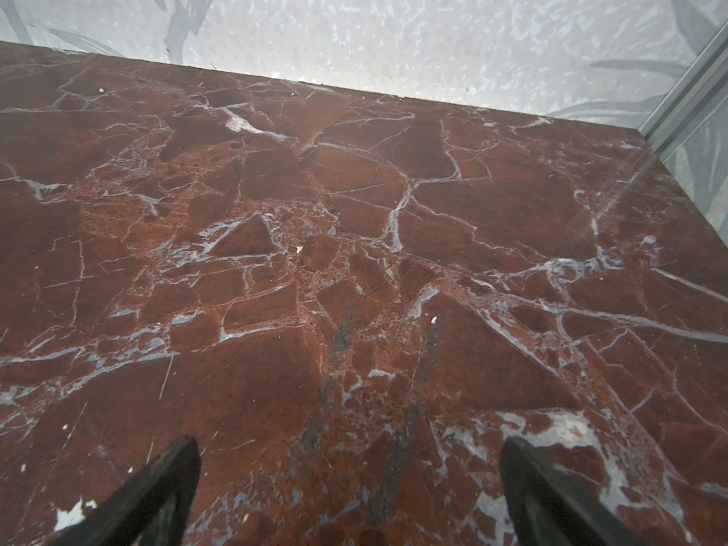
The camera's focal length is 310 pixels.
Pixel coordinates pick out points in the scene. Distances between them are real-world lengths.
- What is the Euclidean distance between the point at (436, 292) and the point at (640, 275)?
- approx 161 mm
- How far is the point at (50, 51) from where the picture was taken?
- Roughly 348 mm.
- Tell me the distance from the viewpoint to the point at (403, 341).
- The depth is 189 mm.
